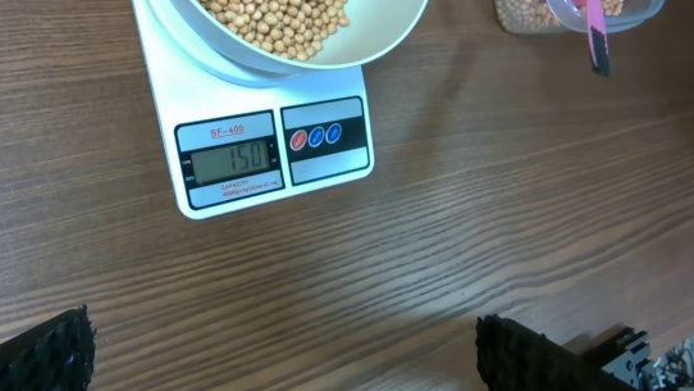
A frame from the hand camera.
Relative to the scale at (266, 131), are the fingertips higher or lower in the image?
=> lower
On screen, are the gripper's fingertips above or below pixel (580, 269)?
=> below
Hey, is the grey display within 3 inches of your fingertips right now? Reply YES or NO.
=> NO
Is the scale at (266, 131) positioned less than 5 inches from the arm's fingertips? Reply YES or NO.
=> NO
